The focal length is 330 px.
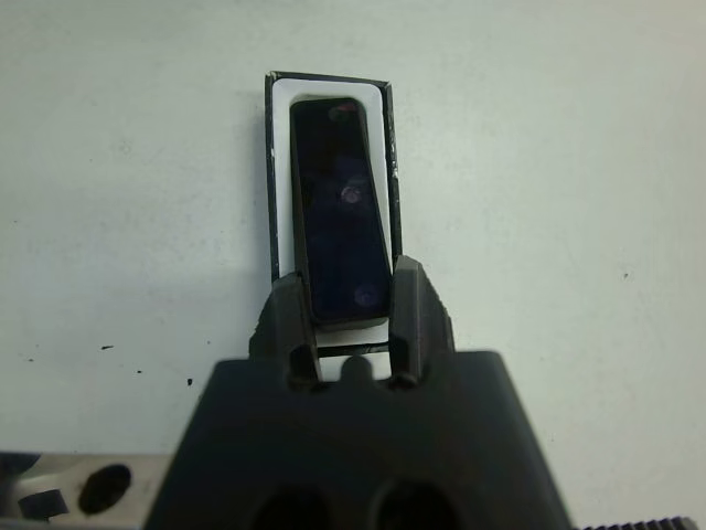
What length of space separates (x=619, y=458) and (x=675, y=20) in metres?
0.294

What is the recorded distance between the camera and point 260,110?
0.476 feet

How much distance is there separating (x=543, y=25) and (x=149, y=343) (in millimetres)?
259

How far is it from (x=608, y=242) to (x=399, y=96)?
13.7 cm

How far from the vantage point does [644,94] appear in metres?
0.198

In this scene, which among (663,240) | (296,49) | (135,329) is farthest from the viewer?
(663,240)

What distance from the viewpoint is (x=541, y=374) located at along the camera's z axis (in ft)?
0.530

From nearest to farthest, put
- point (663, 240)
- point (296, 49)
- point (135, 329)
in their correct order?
point (135, 329) → point (296, 49) → point (663, 240)

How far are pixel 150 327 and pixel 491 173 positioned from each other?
170 millimetres

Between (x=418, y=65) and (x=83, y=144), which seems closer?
(x=83, y=144)

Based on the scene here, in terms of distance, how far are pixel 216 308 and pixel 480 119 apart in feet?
0.513

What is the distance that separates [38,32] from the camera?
12.7 centimetres

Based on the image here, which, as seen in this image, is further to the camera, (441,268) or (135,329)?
(441,268)

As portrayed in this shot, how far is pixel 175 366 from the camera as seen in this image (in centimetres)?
12.8

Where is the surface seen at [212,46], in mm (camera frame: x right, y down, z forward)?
(-67, -104, 142)

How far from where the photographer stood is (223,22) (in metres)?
0.145

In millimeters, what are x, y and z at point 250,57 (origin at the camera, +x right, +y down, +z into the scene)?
(-51, -101, 146)

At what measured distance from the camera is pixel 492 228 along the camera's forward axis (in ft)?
0.537

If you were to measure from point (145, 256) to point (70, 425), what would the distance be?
6.8cm

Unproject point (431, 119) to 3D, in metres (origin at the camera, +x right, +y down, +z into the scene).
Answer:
(0.033, -0.081, 0.162)

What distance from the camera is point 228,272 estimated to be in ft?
0.447

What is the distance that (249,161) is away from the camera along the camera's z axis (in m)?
0.143
